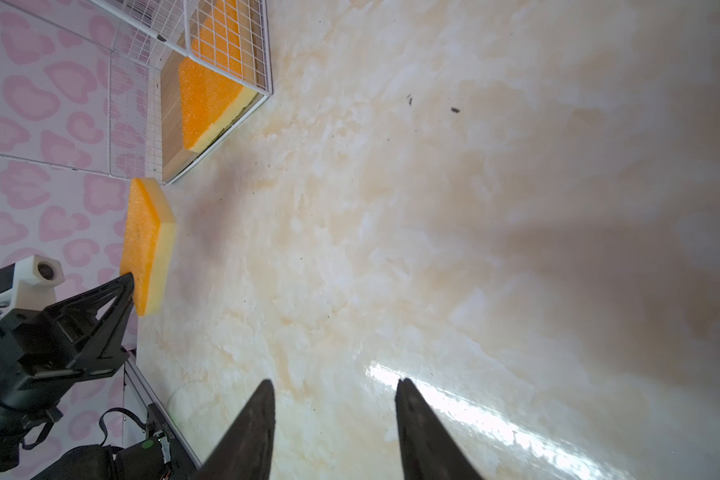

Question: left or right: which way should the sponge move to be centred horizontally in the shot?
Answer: right

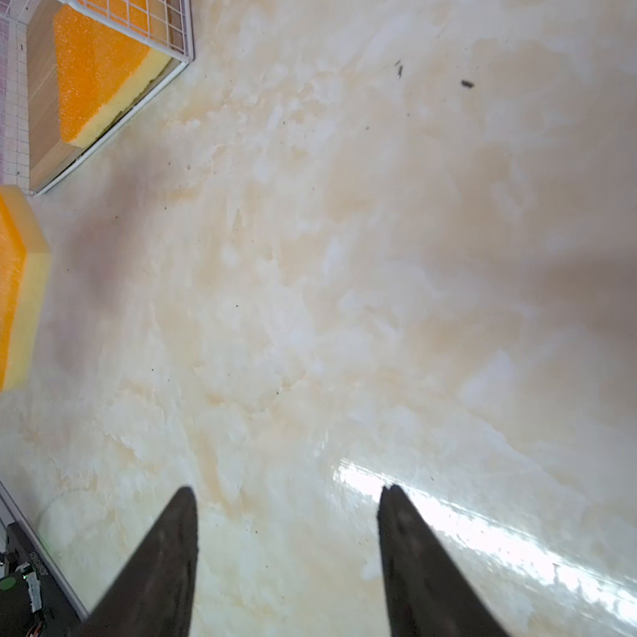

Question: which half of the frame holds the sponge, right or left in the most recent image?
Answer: left

